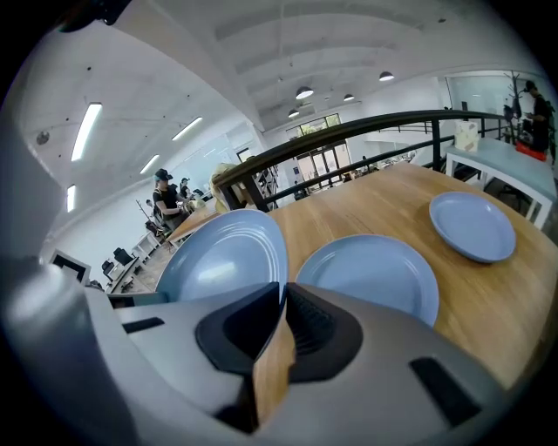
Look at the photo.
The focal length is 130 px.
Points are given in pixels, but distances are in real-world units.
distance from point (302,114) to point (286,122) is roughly 0.83 metres
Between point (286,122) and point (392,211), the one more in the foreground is point (392,211).
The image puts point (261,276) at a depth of 0.15 metres.
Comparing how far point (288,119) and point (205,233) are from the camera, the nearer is point (205,233).
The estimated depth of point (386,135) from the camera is 4.36 metres.
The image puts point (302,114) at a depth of 5.17 metres.
